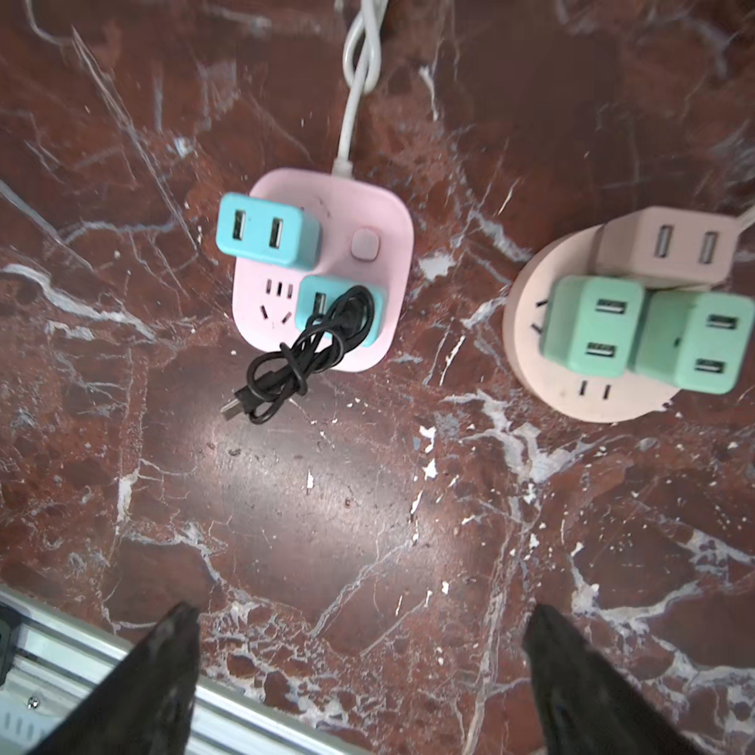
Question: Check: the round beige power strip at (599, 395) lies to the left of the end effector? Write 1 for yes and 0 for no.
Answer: 0

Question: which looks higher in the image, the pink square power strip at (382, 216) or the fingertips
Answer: In the image, the pink square power strip at (382, 216) appears higher than the fingertips.

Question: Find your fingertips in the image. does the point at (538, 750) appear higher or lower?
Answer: In the image, the point at (538, 750) appears lower than the fingertips.

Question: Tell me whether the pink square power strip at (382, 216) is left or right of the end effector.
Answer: The answer is right.

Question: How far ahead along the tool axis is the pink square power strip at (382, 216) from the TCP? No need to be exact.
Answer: Looks like 18 cm.

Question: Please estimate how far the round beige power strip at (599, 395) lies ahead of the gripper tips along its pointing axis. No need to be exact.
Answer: Still 14 cm.

